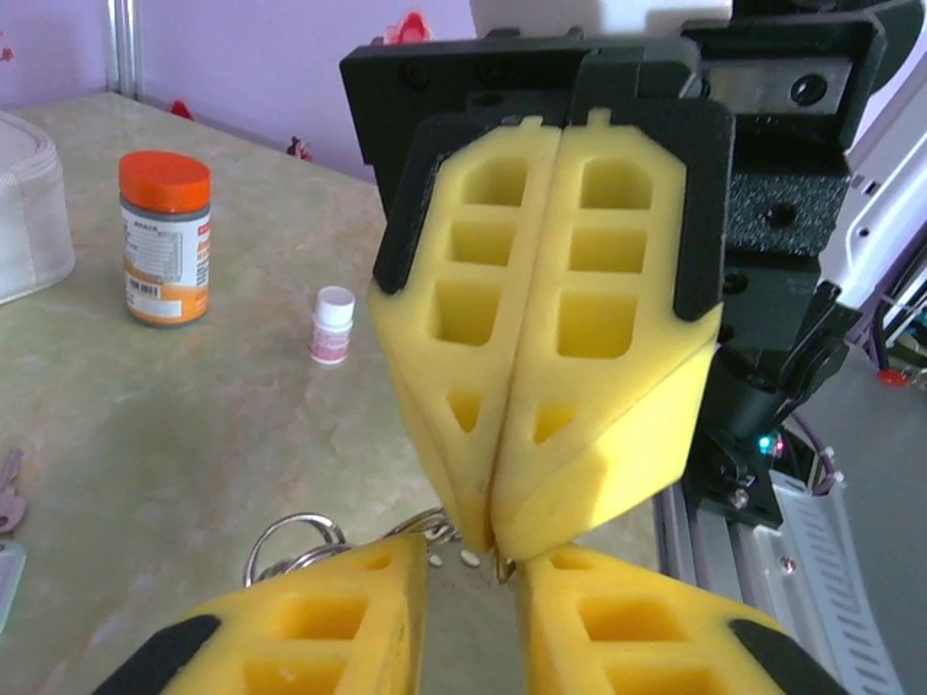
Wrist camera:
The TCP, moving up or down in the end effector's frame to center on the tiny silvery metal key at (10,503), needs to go 0.12 m down.
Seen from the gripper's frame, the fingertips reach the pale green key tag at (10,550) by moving 0.20 m left, 0.13 m down and 0.10 m forward.
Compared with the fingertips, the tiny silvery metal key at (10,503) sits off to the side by 0.22 m left.
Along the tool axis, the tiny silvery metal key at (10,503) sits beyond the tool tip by 0.12 m.
